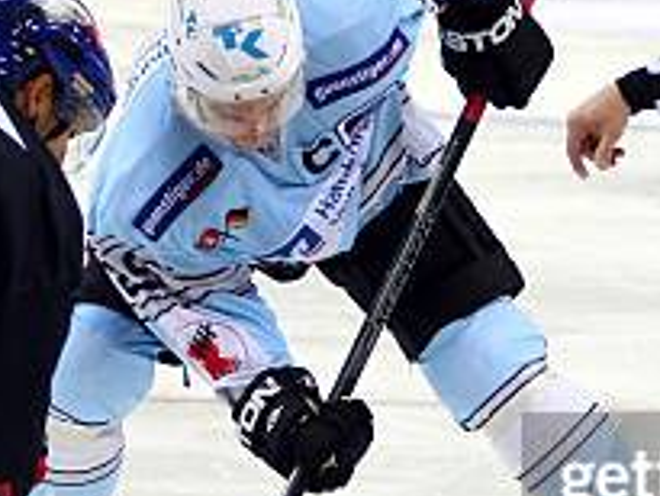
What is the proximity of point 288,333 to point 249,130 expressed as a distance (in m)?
5.26

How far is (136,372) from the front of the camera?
33.6ft

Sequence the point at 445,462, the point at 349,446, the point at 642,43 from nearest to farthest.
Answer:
the point at 349,446
the point at 445,462
the point at 642,43

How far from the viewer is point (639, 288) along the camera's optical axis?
611 inches

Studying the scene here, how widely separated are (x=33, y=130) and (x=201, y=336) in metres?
1.44

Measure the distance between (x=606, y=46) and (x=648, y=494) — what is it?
13.1 meters

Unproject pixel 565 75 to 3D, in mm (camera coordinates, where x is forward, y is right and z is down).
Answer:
(22613, 691, -506)

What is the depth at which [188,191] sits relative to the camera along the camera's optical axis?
948 centimetres

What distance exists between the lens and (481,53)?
1021 centimetres

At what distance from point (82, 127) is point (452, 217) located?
1600 millimetres

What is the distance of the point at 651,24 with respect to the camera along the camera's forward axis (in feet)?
83.0

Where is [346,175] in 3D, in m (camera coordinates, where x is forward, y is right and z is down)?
(9.79, 0.02, -0.09)

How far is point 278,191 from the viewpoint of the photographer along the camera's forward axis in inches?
377

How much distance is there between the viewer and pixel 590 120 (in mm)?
9032

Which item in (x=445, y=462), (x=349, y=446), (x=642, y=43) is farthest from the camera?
(x=642, y=43)

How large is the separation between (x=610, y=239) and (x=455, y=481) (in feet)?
15.9

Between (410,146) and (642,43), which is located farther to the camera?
(642,43)

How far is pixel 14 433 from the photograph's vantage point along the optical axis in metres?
8.04

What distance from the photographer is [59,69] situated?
8.35m

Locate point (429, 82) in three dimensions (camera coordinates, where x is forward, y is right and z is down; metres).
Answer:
(21.75, 0.28, -0.47)

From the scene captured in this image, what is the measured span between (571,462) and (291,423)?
839 millimetres

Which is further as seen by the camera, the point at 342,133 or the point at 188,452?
the point at 188,452
